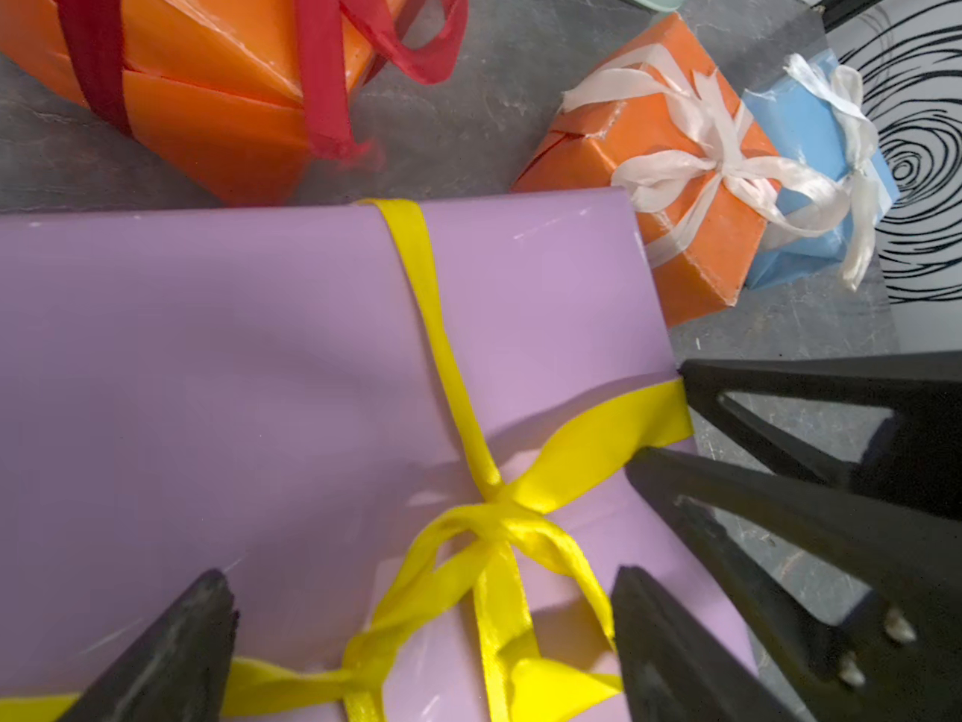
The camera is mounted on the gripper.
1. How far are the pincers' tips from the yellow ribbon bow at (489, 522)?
approx. 1.2 inches
